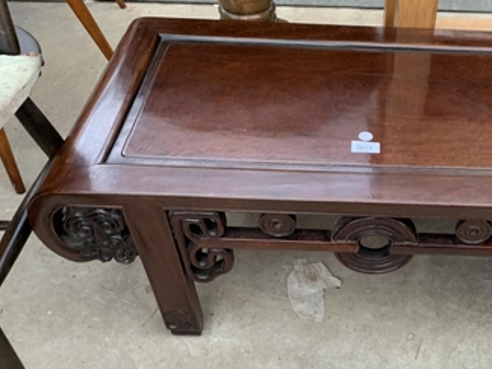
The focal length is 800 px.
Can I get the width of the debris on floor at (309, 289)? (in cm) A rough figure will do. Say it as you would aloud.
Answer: eight centimetres
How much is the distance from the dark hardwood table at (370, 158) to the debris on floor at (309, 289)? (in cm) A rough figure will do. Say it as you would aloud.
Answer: thirty-four centimetres
